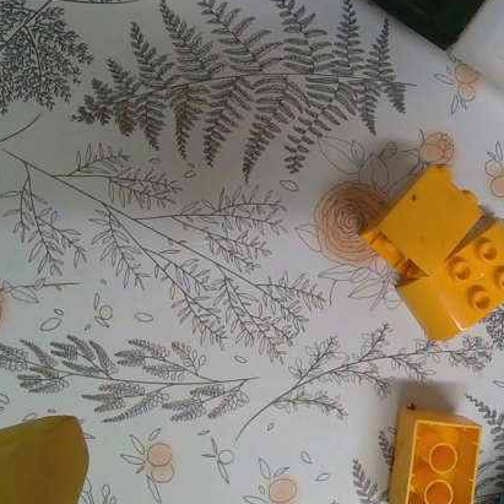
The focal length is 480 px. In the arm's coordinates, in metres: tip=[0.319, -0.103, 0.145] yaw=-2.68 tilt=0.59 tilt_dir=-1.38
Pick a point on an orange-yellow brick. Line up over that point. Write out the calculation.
Orange-yellow brick: at (487, 270)
Going straight down, the gripper lands at: (271, 364)
Offset right in the picture ≈ 0.097 m
Offset up in the picture ≈ 0.043 m
Picture right, in the arm's axes = (cos(yaw), sin(yaw)) = (cos(-2.68), sin(-2.68)) = (-0.895, -0.445)
Picture up, in the arm's axes = (-sin(yaw), cos(yaw)) = (0.445, -0.895)
Move = offset right × picture right + offset up × picture up = 0.097 × (-0.895, -0.445) + 0.043 × (0.445, -0.895) = (-0.068, -0.082) m
Goal = tip + move = (0.319, -0.103) + (-0.068, -0.082) = (0.251, -0.185) m
Length of the move = √((-0.068)² + (-0.082)²) = 0.107 m
Lined up before the move (within 0.02 m)? 0.107 ≥ 0.02, so no
